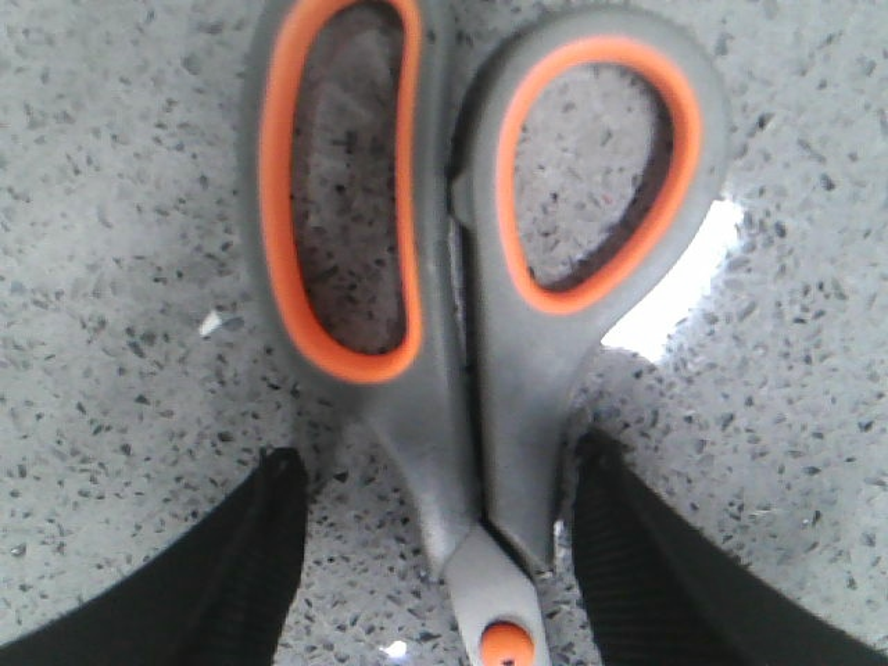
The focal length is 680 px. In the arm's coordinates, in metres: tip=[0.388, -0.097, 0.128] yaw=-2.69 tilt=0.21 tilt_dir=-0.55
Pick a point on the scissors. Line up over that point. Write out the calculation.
Scissors: at (486, 507)
Going straight down, the gripper lands at: (444, 488)
Gap right in the image ≈ 0.007 m
Gap up in the image ≈ -0.003 m
Image right, in the arm's axes = (cos(yaw), sin(yaw)) = (cos(-2.69), sin(-2.69)) = (-0.900, -0.436)
Image up, in the arm's axes = (-sin(yaw), cos(yaw)) = (0.436, -0.900)
Move = gap right × image right + gap up × image up = 0.007 × (-0.900, -0.436) + (-0.003) × (0.436, -0.900) = (-0.008, 0.000) m
Goal = tip + move = (0.388, -0.097) + (-0.008, 0.000) = (0.380, -0.097) m
Length of the move = √((-0.008)² + 0.000²) = 0.008 m
Lined up already (within 0.02 m)? 0.008 < 0.02, so yes
